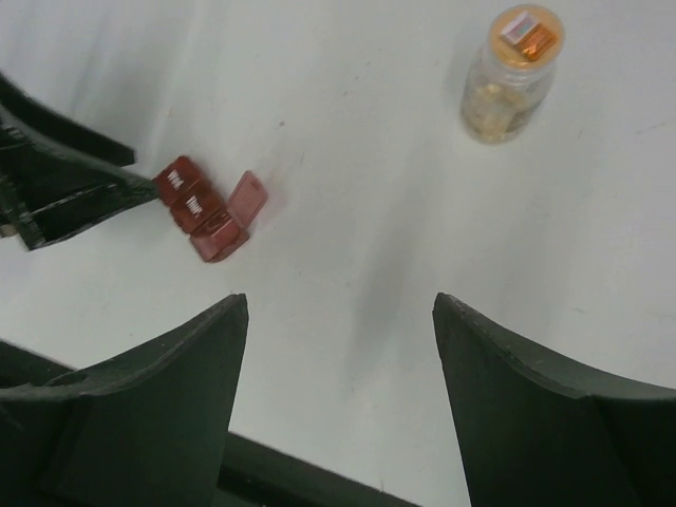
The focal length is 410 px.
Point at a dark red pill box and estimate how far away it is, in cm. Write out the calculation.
Location: (217, 224)
Endpoints: (185, 157), (246, 240)
Size in pixels = sqrt((246 - 185)^2 + (240 - 157)^2) = 103 px
Physical size: about 8.4 cm
Distance from the camera = focal length * physical size / size in pixels = 410 * 8.4 / 103 = 33.4 cm
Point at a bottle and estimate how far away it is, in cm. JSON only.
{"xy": [510, 78], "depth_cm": 22.7}
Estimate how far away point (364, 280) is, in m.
0.315
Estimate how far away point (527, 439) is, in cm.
7.7
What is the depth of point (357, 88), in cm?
33.3
